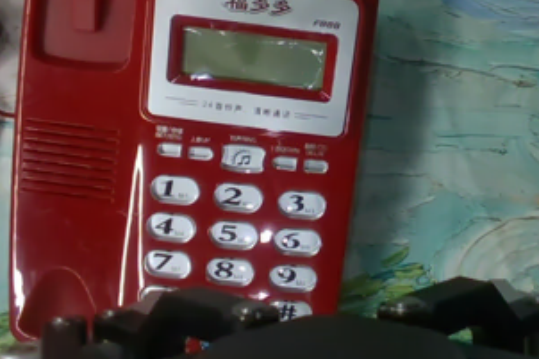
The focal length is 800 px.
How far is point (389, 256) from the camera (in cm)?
41.6
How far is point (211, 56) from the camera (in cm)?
36.0
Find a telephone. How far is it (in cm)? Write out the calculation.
Position in the image: (191, 91)
Edge pixels: (16, 134), (355, 170)
Span in pixels = sqrt((355 - 16)^2 + (170 - 134)^2) = 341 px
Physical span ≈ 15.8 cm
Depth = focal length * physical span / span in pixels = 800 * 15.8 / 341 = 37.1 cm
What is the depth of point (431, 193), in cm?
41.7
